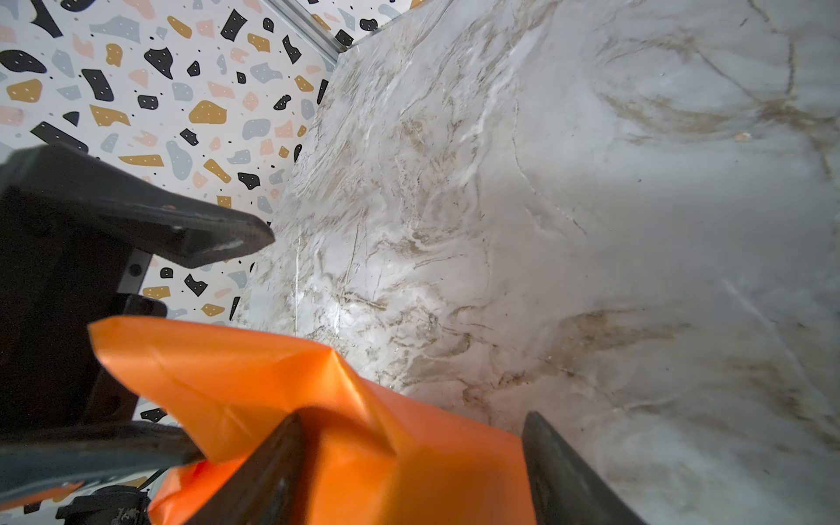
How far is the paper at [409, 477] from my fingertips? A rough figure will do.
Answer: Roughly 2 centimetres.
